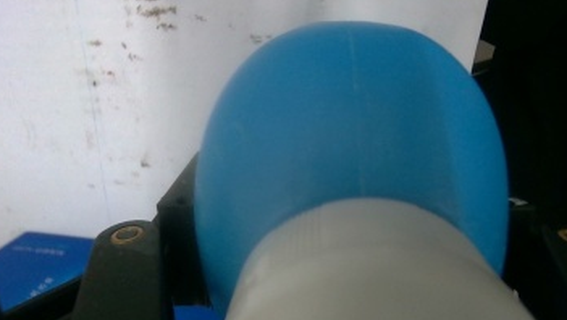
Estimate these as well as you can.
How far does the camera sit from the bottle near (356, 133)?

Somewhere near 7.8 centimetres.

How far does the camera sit from the surface at (226, 212)?

Somewhere near 8.3 centimetres.

How far does the camera sit from the surface at (562, 186)?

Somewhere near 37.0 centimetres.

How far does the camera sit from the surface at (361, 46)?

Somewhere near 8.6 centimetres.

How far does the camera sit from the surface at (538, 15)?

Somewhere near 35.2 centimetres.

How far does the camera sit from the surface at (420, 176)?

Somewhere near 7.6 centimetres.

Please report the distance between the lens and the surface at (406, 20).

The surface at (406, 20) sits about 24.9 centimetres away.

How much distance separates the camera from the surface at (163, 277)?

7.3 centimetres or so.

